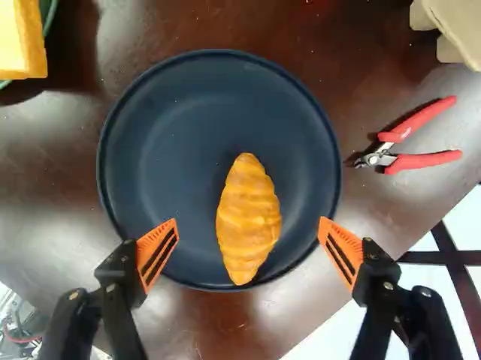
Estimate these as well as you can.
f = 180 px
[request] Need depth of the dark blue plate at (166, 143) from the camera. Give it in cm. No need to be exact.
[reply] 20 centimeters from the camera.
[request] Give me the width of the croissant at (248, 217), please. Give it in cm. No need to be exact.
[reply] It's about 7 centimeters across.
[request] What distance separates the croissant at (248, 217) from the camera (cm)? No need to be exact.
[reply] Maybe 17 centimeters.
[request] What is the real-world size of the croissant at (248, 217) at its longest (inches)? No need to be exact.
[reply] 5 inches end to end.
